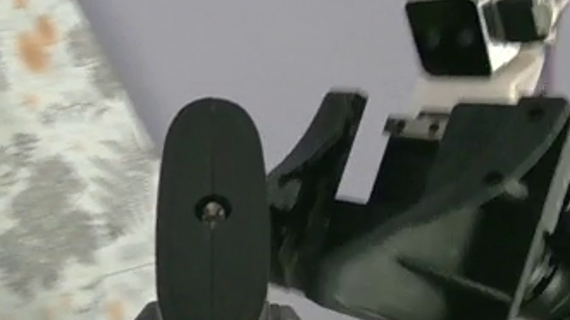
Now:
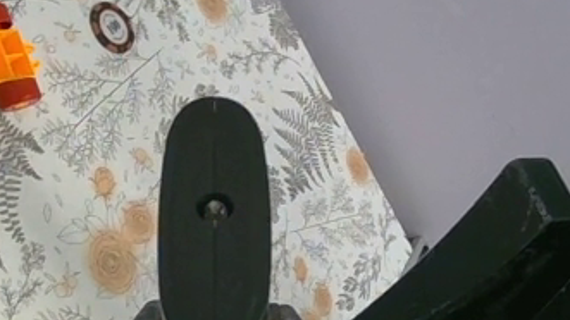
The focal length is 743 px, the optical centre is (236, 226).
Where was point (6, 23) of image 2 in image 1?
out of view
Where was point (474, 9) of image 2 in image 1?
[279, 72]
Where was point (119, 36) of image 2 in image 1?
out of view
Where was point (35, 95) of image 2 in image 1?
out of view
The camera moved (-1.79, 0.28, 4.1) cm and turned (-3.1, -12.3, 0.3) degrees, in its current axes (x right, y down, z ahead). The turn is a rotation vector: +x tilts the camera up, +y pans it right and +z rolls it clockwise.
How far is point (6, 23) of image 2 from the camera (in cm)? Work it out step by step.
Same point in image 1: out of view, so can't triangulate
Depth ≈ 44.3 cm
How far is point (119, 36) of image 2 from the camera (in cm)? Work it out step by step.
Same point in image 1: out of view, so can't triangulate
Depth ≈ 55.8 cm
